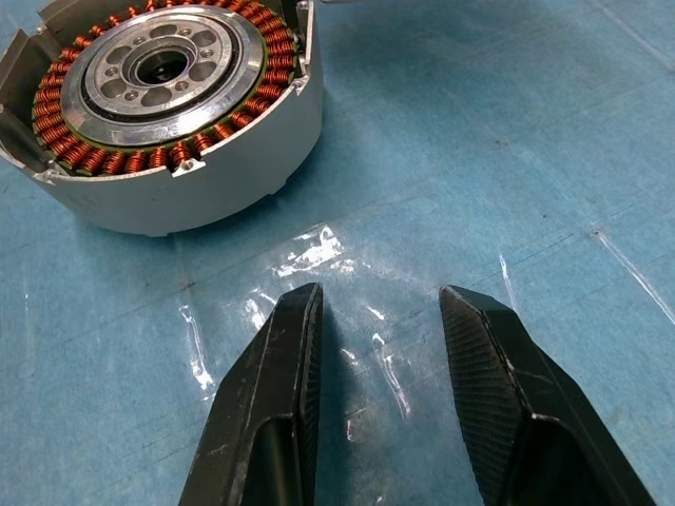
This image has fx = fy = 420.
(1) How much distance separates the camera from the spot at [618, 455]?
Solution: About 2.2 in from the camera.
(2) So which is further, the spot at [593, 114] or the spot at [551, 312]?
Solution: Farther: the spot at [593, 114]
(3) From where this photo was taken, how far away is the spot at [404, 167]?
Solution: I'd say 5.0 in.
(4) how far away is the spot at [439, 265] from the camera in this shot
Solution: I'd estimate 4.4 in.
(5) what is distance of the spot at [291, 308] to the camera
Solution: 3.2 in from the camera.
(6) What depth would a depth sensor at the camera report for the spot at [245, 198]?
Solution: That's 4.3 in.
